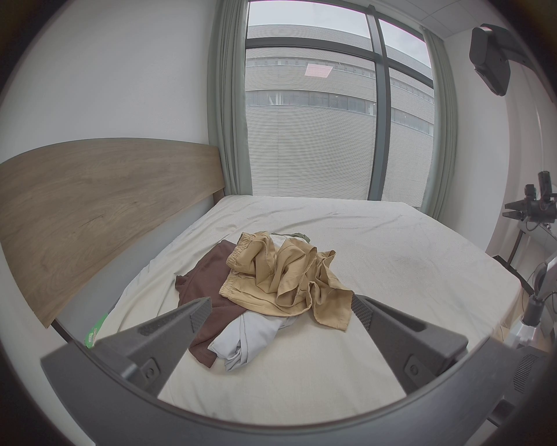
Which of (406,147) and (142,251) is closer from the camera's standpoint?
(142,251)

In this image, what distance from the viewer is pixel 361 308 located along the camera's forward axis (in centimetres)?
8.0

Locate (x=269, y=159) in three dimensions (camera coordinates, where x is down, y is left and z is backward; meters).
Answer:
(-0.626, 0.088, -1.407)

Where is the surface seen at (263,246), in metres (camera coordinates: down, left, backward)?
(0.057, 0.039, -0.373)

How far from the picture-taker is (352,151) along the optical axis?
4.514 feet

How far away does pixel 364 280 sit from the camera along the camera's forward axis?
0.445m

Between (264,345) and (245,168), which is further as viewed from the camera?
(245,168)

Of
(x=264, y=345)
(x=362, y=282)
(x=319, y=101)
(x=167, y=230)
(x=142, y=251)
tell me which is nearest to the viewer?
(x=264, y=345)

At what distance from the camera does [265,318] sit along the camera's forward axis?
29.0 centimetres

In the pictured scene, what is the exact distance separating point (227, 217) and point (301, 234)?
478 millimetres

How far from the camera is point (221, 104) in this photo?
41.33 inches

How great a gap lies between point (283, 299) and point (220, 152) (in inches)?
53.10

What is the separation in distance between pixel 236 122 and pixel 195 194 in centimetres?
73.4

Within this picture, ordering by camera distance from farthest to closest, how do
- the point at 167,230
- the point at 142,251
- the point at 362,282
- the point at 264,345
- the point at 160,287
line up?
the point at 167,230 > the point at 142,251 > the point at 362,282 > the point at 160,287 > the point at 264,345

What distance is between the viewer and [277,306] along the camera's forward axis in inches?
12.56

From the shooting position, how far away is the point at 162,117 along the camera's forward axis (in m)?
0.572

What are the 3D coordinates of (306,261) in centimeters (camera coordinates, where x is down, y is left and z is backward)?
(9.8, -7.3, -37.9)

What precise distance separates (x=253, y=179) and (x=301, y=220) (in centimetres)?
82.6

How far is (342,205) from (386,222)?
0.404 m

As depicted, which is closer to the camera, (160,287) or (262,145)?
(160,287)

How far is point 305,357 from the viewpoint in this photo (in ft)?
0.807

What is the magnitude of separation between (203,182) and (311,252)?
925 millimetres

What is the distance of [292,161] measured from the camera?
4.652 feet
